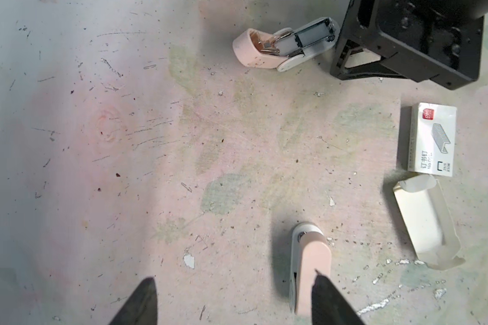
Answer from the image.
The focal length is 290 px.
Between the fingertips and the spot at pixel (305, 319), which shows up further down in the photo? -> the spot at pixel (305, 319)
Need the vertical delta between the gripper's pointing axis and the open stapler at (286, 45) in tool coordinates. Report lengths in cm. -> 3.2 up
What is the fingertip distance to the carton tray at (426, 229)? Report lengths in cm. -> 21.7
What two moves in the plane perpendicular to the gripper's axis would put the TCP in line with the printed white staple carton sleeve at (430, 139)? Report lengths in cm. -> 16.7 right, then 3.2 down
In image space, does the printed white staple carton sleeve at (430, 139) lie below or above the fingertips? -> above
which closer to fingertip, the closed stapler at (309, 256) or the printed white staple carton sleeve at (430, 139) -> closed stapler
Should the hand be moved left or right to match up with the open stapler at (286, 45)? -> right
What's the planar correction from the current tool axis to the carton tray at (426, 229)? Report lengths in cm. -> 16.2 right, then 9.3 down
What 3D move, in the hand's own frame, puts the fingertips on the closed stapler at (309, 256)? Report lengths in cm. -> 6.1 right, then 10.0 down, then 9.3 forward
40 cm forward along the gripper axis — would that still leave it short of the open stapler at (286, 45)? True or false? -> false
